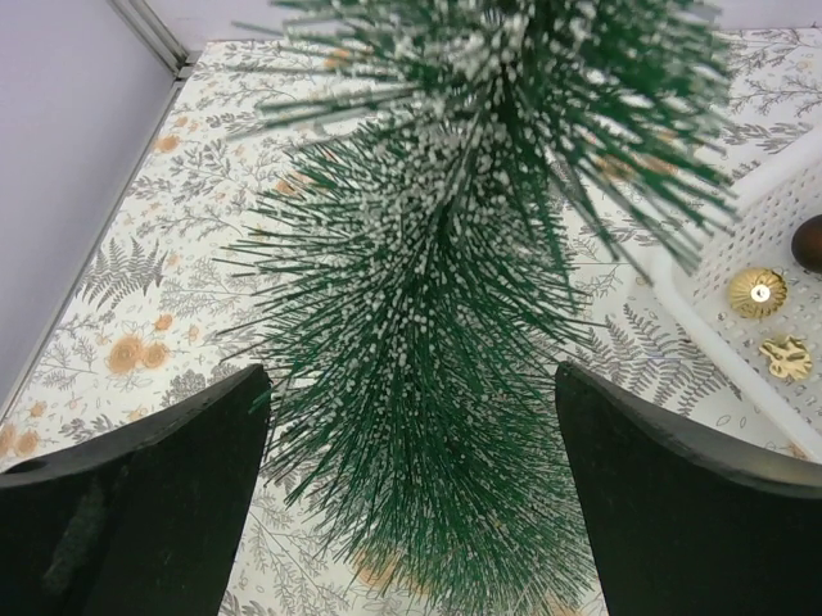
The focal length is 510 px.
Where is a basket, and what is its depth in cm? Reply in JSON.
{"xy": [780, 193], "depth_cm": 35.5}
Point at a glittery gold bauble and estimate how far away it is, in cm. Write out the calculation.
Pixel: (758, 291)
Edge pixels: (758, 268), (758, 317)
Span in the image = 317 - 268 = 49 px
Physical span ~ 3.8 cm
Depth = focal length * physical span / span in the image = 510 * 3.8 / 49 = 39.6 cm
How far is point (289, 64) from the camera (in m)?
0.676
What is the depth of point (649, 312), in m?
0.433
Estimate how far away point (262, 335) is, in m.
0.520
